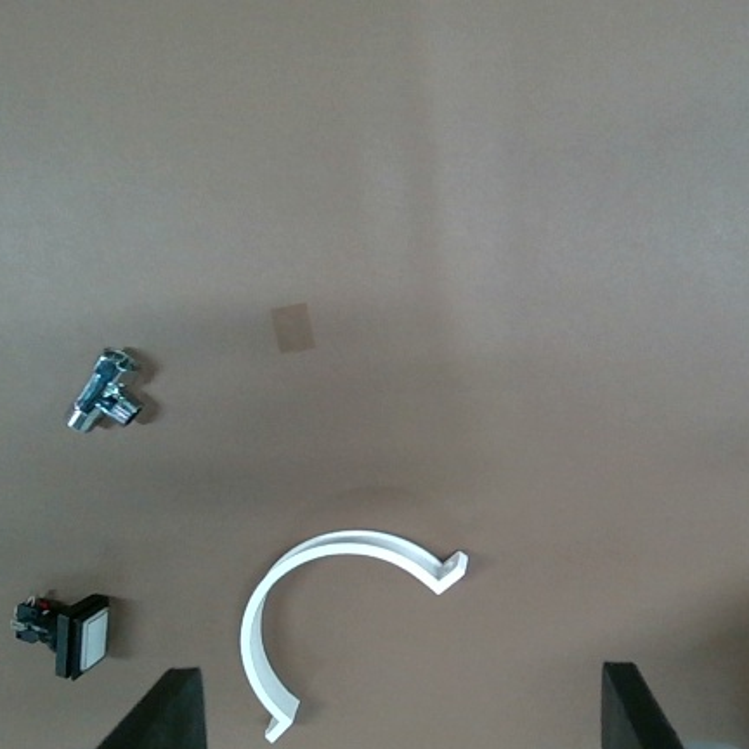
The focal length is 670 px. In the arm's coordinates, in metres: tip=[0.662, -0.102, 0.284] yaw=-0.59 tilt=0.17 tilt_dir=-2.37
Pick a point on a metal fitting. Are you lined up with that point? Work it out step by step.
Metal fitting: pixel (106, 390)
Spot straight below the gripper: (448, 409)
Offset right in the picture ≈ -0.218 m
Offset up in the picture ≈ 0.020 m
Picture right, in the arm's axes = (cos(yaw), sin(yaw)) = (cos(-0.59), sin(-0.59)) = (0.831, -0.556)
Picture up, in the arm's axes = (-sin(yaw), cos(yaw)) = (0.556, 0.831)
Move = offset right × picture right + offset up × picture up = -0.218 × (0.831, -0.556) + 0.020 × (0.556, 0.831) = (-0.170, 0.138) m
Target = tip + move = (0.662, -0.102) + (-0.170, 0.138) = (0.492, 0.036) m
Length of the move = √((-0.170)² + 0.138²) = 0.219 m
Lined up (within 0.02 m)? 0.219 ≥ 0.02, so no
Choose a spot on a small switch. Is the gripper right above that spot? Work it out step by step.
Small switch: pixel (65, 635)
Spot straight below the gripper: (448, 409)
Offset right in the picture ≈ -0.264 m
Offset up in the picture ≈ -0.145 m
Picture right, in the arm's axes = (cos(yaw), sin(yaw)) = (cos(-0.59), sin(-0.59)) = (0.831, -0.556)
Picture up, in the arm's axes = (-sin(yaw), cos(yaw)) = (0.556, 0.831)
Move = offset right × picture right + offset up × picture up = -0.264 × (0.831, -0.556) + (-0.145) × (0.556, 0.831) = (-0.300, 0.026) m
Target = tip + move = (0.662, -0.102) + (-0.300, 0.026) = (0.362, -0.076) m
Length of the move = √((-0.300)² + 0.026²) = 0.301 m
Lined up (within 0.02 m)? 0.301 ≥ 0.02, so no
